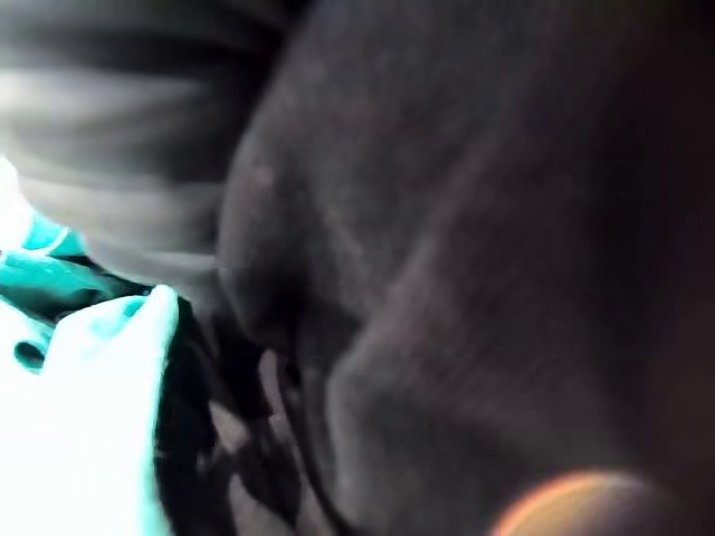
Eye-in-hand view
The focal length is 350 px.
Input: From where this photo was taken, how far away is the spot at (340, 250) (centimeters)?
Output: 7.0 centimeters.
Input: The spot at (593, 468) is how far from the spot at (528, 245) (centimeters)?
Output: 4.6 centimeters.
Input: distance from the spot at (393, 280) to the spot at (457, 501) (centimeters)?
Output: 5.5 centimeters.
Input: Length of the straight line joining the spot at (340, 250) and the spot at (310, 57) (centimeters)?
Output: 3.9 centimeters.
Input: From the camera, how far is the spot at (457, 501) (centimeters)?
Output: 8.2 centimeters.
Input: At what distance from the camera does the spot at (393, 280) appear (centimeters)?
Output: 7.1 centimeters.
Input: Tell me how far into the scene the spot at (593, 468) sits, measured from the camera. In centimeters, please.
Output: 7.0 centimeters.
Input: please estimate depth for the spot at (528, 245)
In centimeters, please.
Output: 7.4 centimeters.
